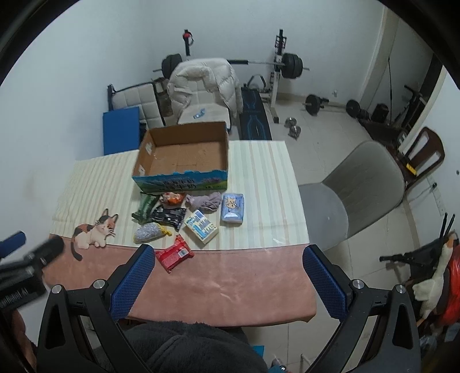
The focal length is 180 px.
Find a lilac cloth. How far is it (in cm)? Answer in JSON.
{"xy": [210, 202], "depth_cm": 57.3}
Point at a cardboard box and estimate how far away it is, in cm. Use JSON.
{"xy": [186, 157], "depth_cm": 70.5}
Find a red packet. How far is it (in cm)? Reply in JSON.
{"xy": [179, 251], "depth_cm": 49.9}
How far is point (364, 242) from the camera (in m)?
1.183
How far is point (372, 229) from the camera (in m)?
1.238
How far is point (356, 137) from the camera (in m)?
1.847
